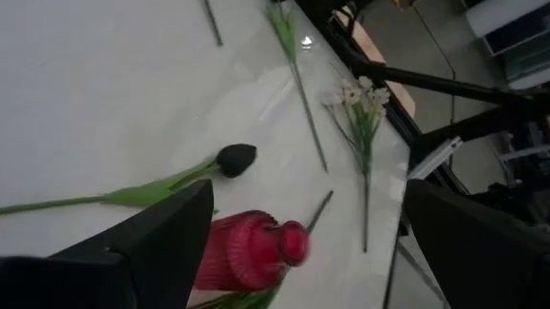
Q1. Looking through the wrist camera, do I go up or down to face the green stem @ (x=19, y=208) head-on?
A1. Should be down.

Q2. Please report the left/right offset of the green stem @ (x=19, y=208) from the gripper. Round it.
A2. Roughly 8 inches to the left for the green stem @ (x=19, y=208).

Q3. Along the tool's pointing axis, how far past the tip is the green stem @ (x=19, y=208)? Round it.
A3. Around 4 inches to go.

